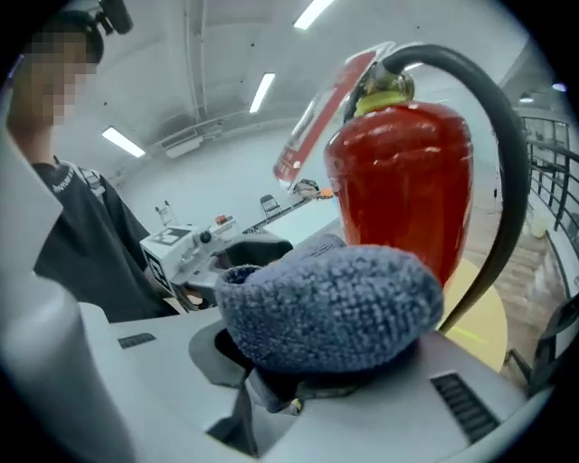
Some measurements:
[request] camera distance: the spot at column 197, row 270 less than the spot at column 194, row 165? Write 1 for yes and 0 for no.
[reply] 1
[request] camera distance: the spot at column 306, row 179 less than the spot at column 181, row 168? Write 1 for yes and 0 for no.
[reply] 0
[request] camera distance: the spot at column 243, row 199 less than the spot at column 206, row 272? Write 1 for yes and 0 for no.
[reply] 0
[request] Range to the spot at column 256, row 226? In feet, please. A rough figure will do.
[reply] It's 14 ft away.
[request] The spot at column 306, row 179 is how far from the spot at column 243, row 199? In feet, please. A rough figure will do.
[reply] Roughly 7 ft.
